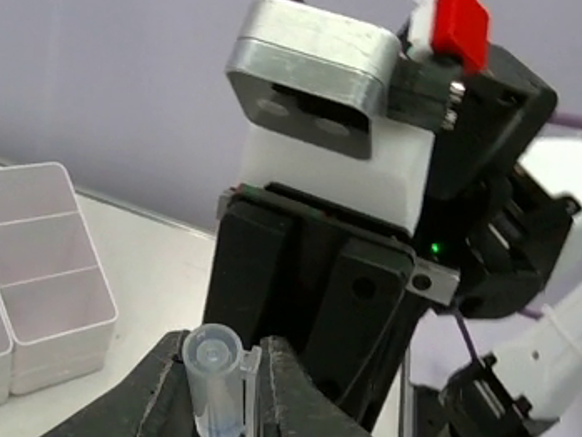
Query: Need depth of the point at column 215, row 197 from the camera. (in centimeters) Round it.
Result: It's 83cm away.
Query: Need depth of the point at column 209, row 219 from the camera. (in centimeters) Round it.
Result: It's 85cm away.
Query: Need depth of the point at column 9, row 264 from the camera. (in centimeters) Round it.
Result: It's 56cm away.
